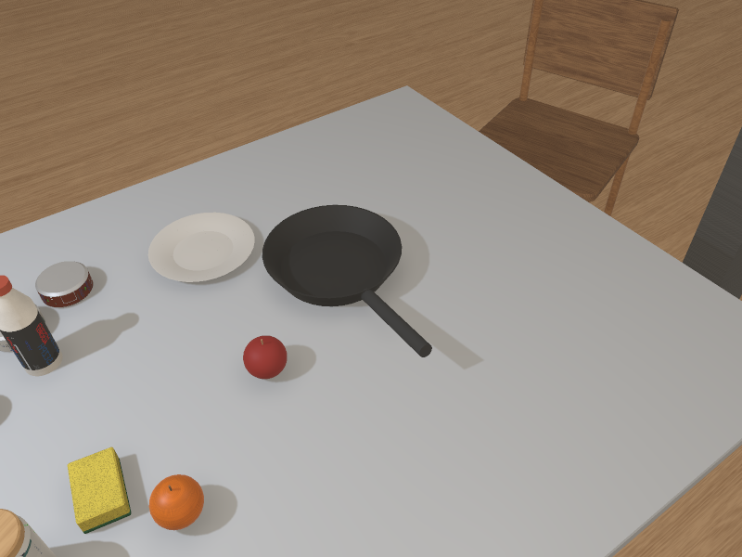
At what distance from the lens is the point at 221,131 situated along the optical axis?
295.7cm

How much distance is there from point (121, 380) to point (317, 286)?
0.34 meters

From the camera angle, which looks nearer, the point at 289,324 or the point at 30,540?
the point at 30,540

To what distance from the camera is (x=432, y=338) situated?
101.6 cm

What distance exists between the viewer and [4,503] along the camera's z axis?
830mm

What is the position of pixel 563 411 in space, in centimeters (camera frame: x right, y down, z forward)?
(27.4, 18.9, 91.5)

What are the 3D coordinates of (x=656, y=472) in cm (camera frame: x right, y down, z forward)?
(37.5, 25.5, 84.5)

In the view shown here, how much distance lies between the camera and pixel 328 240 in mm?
1181

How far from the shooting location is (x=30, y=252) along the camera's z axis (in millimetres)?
1180

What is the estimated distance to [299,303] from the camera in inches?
42.35

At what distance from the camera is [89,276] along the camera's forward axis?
1.10 metres

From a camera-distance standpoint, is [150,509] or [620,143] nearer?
[150,509]

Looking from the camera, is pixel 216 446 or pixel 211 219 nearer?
pixel 216 446

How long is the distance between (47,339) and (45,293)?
5.16 inches

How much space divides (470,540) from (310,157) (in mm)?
872

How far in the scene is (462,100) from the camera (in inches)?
122.77

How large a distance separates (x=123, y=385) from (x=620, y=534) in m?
0.71
